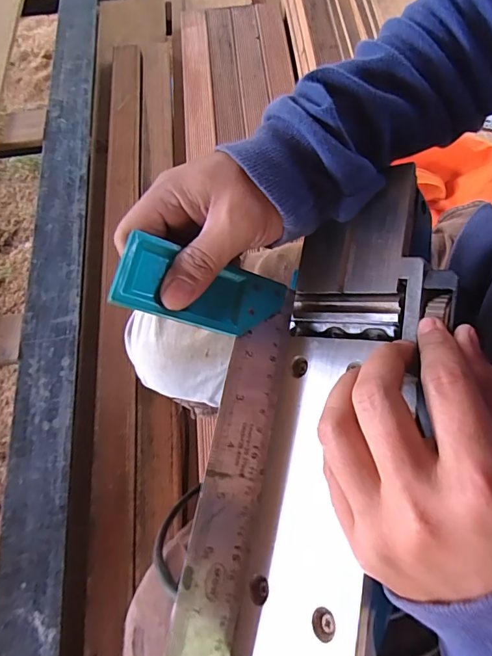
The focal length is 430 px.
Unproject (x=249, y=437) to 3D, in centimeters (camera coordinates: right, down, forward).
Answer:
(0.4, 5.9, 26.2)

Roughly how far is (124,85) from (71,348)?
0.661 metres

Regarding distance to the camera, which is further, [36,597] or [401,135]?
[36,597]

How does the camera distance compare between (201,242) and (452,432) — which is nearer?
(452,432)

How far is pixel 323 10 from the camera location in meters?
0.860

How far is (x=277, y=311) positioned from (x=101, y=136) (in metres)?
0.998

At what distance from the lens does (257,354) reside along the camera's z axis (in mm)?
267

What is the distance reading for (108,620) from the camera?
0.734 metres

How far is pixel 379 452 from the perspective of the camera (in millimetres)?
178

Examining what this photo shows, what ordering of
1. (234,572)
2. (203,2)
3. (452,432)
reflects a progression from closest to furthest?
(452,432), (234,572), (203,2)

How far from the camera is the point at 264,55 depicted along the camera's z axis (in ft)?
3.442

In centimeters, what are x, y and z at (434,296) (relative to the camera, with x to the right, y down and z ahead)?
(10.4, -1.9, 22.5)

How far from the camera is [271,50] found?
105.1cm

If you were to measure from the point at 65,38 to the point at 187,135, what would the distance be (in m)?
0.440

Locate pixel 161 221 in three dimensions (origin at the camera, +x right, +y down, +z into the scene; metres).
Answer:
(-0.046, -0.062, 0.238)

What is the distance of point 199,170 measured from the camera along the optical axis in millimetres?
228

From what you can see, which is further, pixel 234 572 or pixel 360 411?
pixel 234 572

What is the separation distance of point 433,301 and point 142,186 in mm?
888

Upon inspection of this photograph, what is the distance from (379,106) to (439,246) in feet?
0.576

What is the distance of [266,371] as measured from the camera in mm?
269

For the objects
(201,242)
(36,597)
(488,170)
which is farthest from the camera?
(36,597)

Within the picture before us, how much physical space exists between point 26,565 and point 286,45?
1221 mm

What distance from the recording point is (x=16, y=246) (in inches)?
78.17
